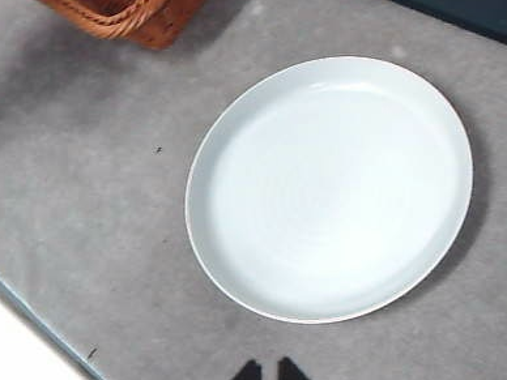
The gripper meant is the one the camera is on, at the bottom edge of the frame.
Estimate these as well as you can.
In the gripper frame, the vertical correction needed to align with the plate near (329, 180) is 0.03 meters down.
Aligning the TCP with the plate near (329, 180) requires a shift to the right.
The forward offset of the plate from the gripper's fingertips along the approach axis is 0.27 meters.
